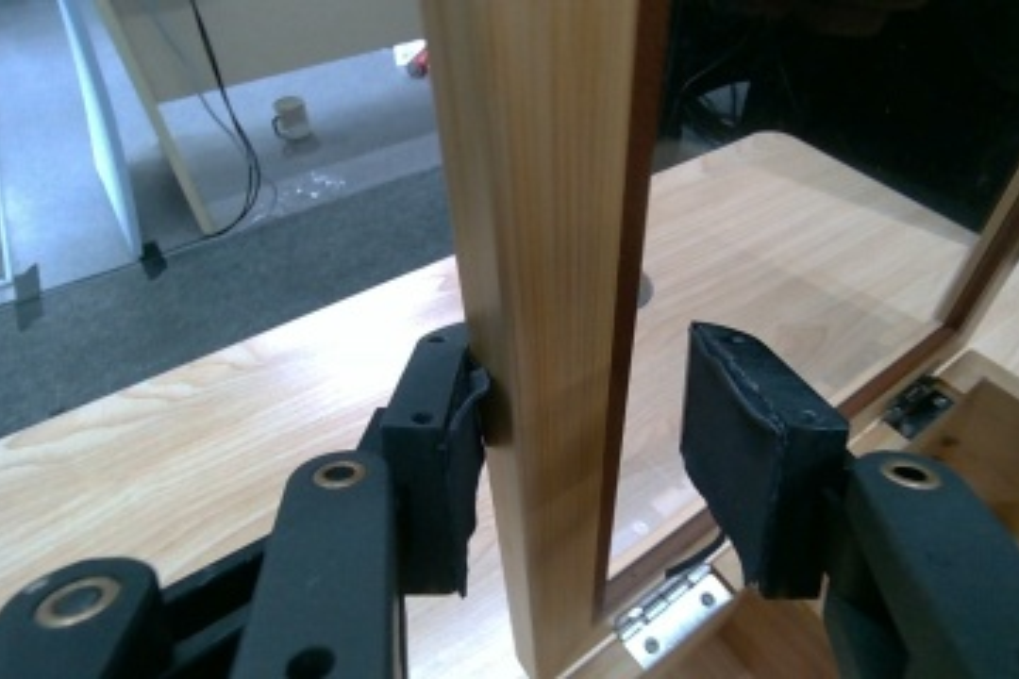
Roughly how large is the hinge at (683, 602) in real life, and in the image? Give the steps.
Real size ≈ 3.6 cm
Opposite edges: (627, 649), (714, 577)
Apparent size = √((714 - 627)² + (649 - 577)²) = 113 px
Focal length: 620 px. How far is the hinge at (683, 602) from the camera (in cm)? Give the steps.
Depth = focal length × real size / apparent size = 620 × 3.6 / 113 = 19.8 cm
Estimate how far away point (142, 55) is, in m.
1.197
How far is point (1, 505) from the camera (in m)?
0.293
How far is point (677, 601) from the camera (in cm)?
19.1
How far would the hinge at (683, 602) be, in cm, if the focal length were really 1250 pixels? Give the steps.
Depth = focal length × real size / apparent size = 1250 × 3.6 / 113 = 39.8 cm
